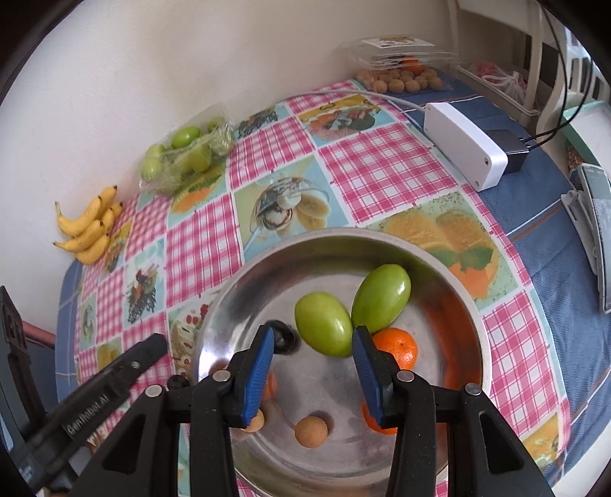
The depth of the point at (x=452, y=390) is 7 cm.
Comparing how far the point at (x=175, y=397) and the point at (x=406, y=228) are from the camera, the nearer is the point at (x=175, y=397).
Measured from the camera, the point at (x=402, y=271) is 16 cm away.
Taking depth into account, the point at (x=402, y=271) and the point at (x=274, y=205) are 16 cm apart.
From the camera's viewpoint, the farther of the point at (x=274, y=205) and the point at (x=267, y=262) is the point at (x=274, y=205).
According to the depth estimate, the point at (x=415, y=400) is 6 cm from the camera.
